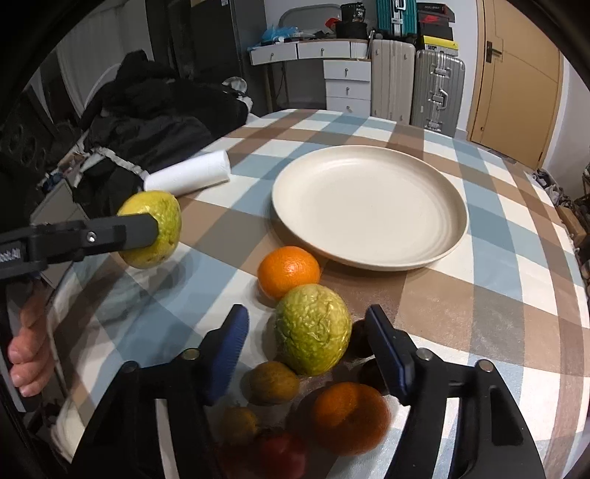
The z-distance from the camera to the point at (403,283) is 16.6 cm.
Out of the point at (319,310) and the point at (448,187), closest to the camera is the point at (319,310).
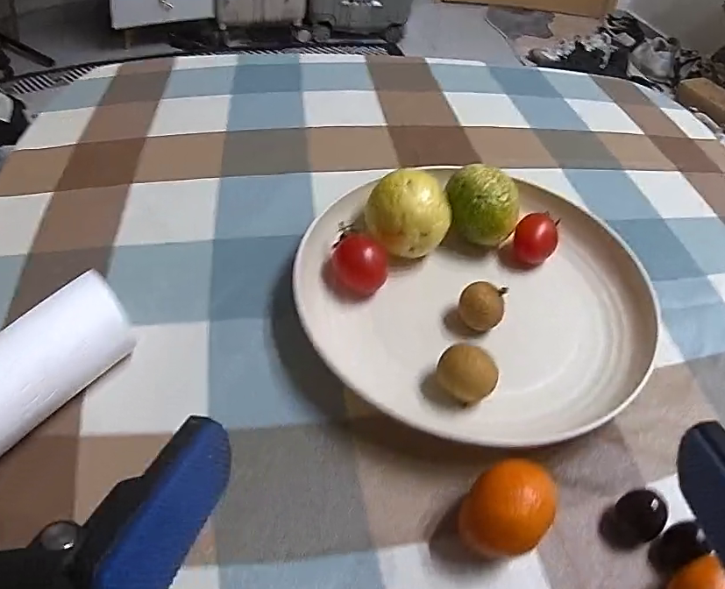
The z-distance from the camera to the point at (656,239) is 35.1 cm.
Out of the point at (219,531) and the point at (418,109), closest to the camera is the point at (219,531).
